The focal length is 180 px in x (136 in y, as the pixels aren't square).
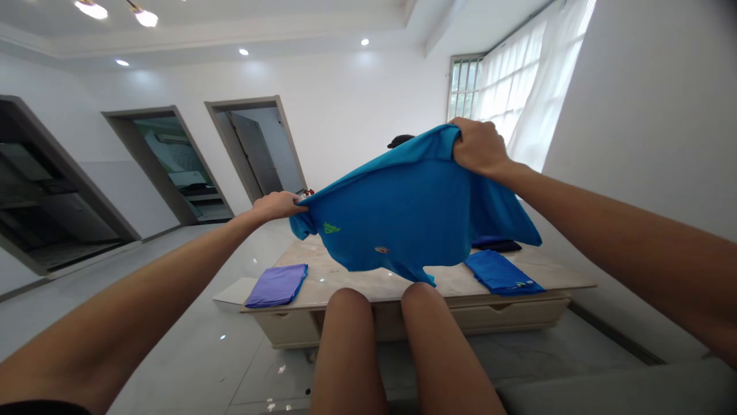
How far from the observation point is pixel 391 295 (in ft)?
2.194

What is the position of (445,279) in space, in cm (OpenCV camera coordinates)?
(32.7, 38.3, 73.0)

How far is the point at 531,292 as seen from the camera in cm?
63.5

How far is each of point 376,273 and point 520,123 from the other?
7.438ft

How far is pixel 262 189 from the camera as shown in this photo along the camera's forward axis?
3.251 meters

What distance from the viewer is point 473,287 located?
0.684 m

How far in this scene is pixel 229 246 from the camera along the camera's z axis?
0.279 m

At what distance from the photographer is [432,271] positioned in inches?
30.82

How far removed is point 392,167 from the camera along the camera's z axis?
0.357 m

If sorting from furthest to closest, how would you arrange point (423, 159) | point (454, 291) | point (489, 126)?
point (454, 291), point (423, 159), point (489, 126)

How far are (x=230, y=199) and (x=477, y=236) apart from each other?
12.438 feet

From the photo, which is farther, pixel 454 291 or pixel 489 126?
pixel 454 291

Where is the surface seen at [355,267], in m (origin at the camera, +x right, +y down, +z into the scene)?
(-0.036, 0.279, 0.636)

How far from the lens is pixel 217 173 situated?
9.013ft

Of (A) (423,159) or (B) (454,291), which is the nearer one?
(A) (423,159)

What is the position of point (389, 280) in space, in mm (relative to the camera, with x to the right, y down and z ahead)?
(100, 397, 742)

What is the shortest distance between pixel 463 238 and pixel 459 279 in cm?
44.9

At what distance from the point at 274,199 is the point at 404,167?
28.6 centimetres

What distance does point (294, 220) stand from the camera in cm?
47.3

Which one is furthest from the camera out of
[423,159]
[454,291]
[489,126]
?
[454,291]

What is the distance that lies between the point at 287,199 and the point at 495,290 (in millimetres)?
808

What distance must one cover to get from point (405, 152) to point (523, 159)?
7.187 ft
